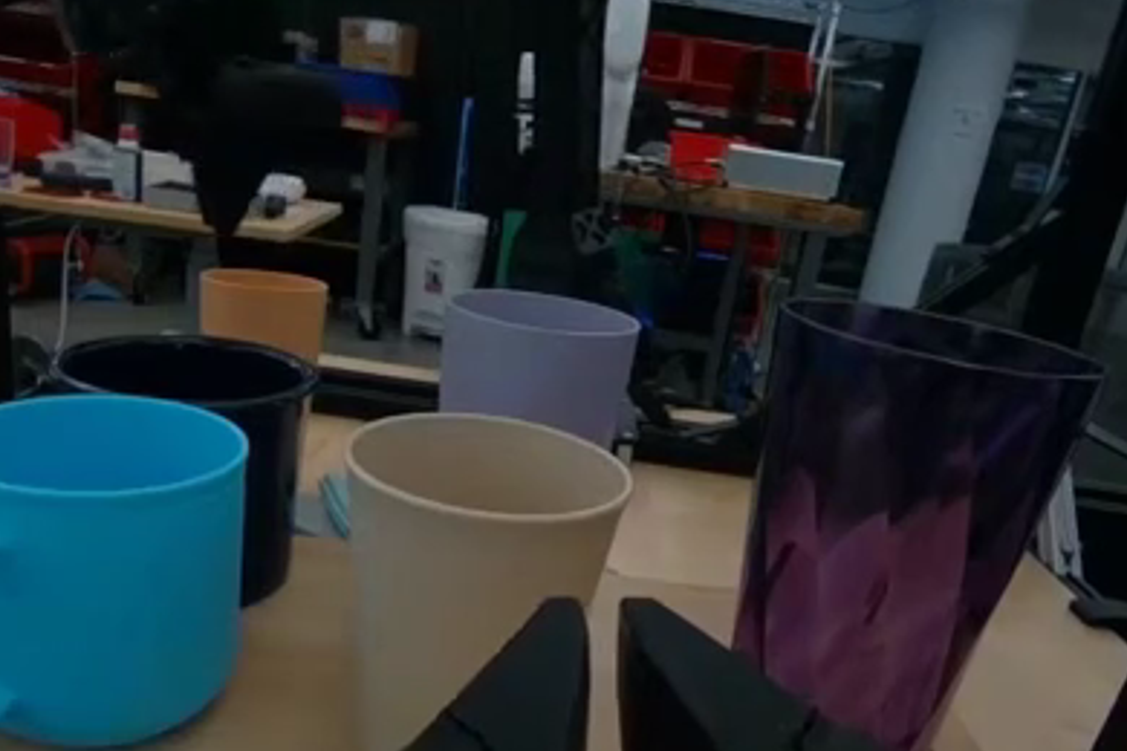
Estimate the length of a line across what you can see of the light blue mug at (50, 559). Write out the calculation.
Actual span: about 10.9 cm
Endpoints: (47, 740), (54, 399)
Span in pixels = sqrt((54 - 47)^2 + (740 - 399)^2) = 341 px
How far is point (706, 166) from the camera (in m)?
2.692
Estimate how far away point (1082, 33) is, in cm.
503.9
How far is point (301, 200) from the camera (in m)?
2.792
